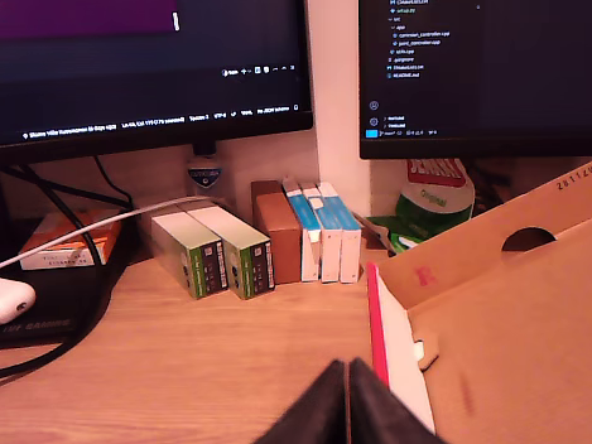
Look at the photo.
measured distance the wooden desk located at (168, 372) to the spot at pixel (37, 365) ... 9.5 centimeters
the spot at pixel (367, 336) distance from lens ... 42.8 centimeters
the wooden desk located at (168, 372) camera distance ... 40.1 centimeters
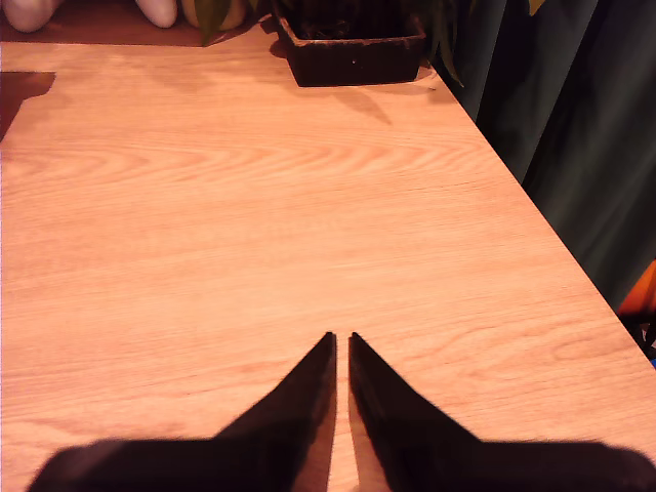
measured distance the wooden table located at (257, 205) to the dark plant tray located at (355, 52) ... 18.2 centimeters
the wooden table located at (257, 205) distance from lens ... 30.9 centimeters
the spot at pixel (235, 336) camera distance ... 24.0 centimeters
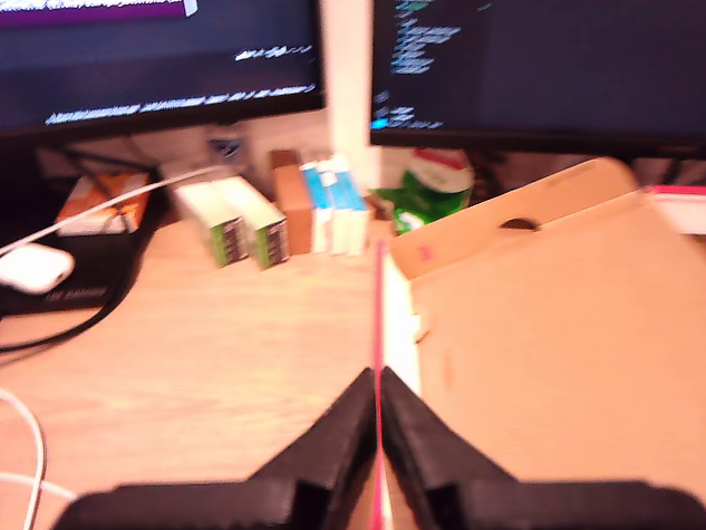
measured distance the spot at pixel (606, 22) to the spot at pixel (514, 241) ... 18.6 centimeters
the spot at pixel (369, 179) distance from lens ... 63.1 centimeters
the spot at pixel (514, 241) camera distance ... 42.2 centimeters
